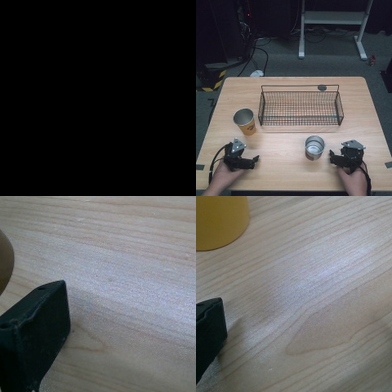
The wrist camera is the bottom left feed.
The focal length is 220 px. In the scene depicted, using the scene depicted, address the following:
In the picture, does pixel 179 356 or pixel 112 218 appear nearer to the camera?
pixel 179 356

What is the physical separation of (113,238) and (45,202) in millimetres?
51

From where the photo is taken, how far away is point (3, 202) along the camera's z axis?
0.147m

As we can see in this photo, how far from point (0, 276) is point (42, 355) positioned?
2.22 inches

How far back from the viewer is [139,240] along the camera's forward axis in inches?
4.65

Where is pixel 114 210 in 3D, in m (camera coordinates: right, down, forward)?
(0.010, -0.049, 0.130)

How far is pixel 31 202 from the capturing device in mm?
143

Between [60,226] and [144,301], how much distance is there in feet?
0.217

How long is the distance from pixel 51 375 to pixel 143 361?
0.125ft

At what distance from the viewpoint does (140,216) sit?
125mm

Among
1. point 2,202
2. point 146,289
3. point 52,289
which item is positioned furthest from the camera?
point 2,202

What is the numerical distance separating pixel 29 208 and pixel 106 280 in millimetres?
70

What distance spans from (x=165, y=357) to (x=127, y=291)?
35 mm

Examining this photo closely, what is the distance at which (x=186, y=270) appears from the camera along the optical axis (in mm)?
105

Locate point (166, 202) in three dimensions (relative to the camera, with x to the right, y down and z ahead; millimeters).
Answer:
(41, -55, 126)

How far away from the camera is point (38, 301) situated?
7.5 centimetres

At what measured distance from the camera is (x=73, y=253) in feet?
0.399

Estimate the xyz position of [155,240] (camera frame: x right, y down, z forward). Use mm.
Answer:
(31, -29, 116)

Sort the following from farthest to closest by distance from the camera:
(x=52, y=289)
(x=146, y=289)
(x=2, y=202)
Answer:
(x=2, y=202) → (x=146, y=289) → (x=52, y=289)

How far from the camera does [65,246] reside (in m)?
0.124

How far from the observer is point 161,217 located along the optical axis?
12.2cm

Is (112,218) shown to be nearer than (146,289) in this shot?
No

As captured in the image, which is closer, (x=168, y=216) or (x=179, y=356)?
(x=179, y=356)
